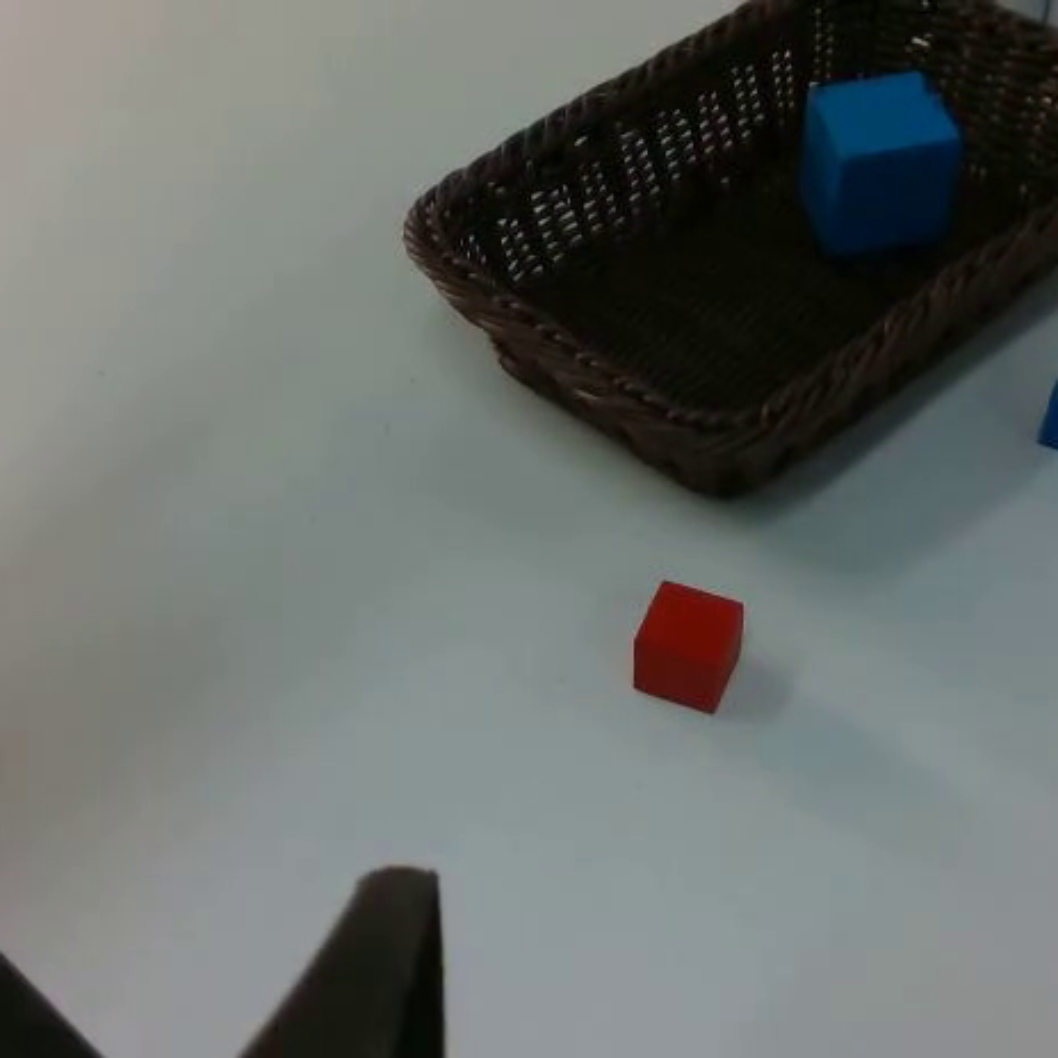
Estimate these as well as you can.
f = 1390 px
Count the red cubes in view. One red cube.
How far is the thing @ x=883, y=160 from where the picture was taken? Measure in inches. 22.1 inches
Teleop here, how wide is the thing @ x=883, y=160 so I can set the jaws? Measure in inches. 2.6 inches
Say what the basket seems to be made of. Woven wicker or a similar material.
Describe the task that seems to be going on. A gripper seems to be sorting coloured blocks into a container.
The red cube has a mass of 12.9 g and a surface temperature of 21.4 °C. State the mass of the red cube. The red cube has a mass of 12.9 g.
